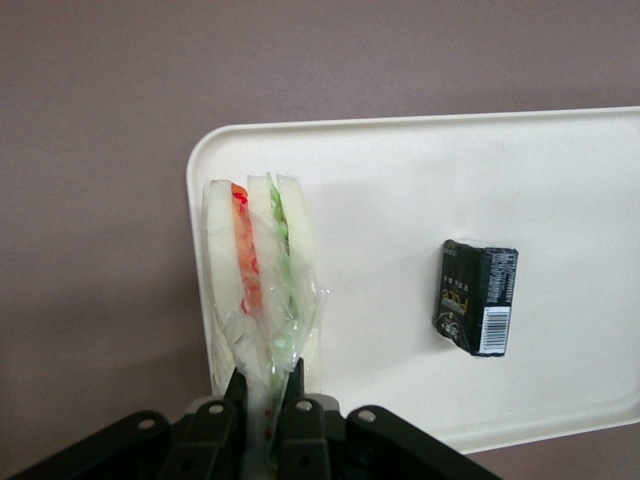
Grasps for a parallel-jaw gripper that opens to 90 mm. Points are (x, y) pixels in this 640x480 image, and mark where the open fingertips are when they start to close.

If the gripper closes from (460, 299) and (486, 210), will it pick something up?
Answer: No

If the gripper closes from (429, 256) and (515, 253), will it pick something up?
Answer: Yes

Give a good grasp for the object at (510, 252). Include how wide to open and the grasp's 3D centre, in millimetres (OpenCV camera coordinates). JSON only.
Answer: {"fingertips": [[415, 319], [518, 269]], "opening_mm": 86, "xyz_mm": [106, 36, 283]}

